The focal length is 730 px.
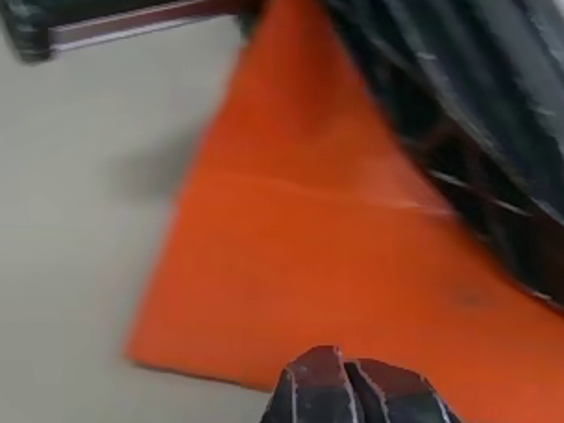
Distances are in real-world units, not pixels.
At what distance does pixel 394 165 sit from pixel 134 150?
4.6 centimetres

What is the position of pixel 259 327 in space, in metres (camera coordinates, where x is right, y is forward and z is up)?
(-0.003, 0.108, -0.018)

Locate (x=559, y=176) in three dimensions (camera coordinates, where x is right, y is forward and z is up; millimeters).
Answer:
(38, 100, 5)

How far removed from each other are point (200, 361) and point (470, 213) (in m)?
0.047

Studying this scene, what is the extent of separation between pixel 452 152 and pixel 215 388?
4.9 cm

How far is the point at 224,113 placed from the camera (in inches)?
5.29

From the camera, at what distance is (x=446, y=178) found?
112mm

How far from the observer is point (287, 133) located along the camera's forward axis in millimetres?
130

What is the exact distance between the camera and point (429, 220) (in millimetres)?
118

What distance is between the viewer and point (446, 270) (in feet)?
0.370

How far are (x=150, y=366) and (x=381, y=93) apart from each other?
56mm

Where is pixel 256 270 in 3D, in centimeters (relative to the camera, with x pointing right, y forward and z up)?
(-0.4, 11.4, -0.9)

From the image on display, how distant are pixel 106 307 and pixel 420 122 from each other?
2.19 inches

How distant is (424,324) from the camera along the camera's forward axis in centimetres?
10.8

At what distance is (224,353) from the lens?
106mm

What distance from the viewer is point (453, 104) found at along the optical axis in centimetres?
10.4

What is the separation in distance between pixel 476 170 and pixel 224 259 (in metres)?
0.041

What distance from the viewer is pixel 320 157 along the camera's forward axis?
126mm
